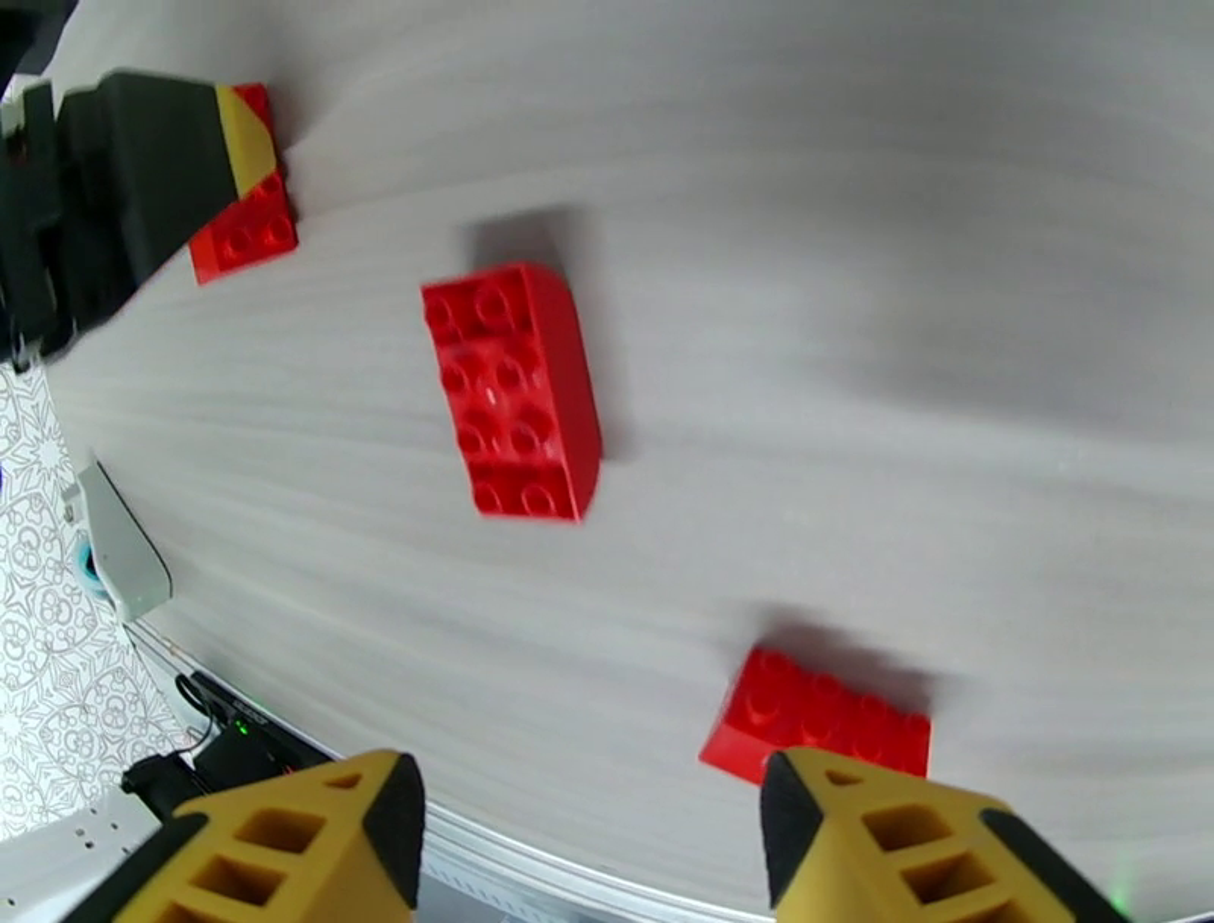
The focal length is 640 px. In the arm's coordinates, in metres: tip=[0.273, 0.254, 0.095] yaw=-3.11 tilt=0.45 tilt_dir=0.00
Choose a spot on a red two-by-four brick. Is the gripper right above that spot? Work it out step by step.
Red two-by-four brick: at (512, 390)
Going straight down, the gripper lands at: (755, 526)
Gap right in the image ~ -0.054 m
Gap up in the image ~ 0.035 m
Image right, in the arm's axes = (cos(yaw), sin(yaw)) = (cos(-3.11), sin(-3.11)) = (-1.000, -0.032)
Image up, in the arm's axes = (-sin(yaw), cos(yaw)) = (0.032, -1.000)
Move = gap right * image right + gap up * image up = -0.054 * (-1.000, -0.032) + 0.035 * (0.032, -1.000) = (0.055, -0.033) m
Goal = tip + move = (0.273, 0.254) + (0.055, -0.033) = (0.328, 0.221) m
Distance to move = sqrt(0.055**2 + (-0.033)**2) = 0.064 m
Lined up (within 0.02 m)? 0.064 >= 0.02, so no
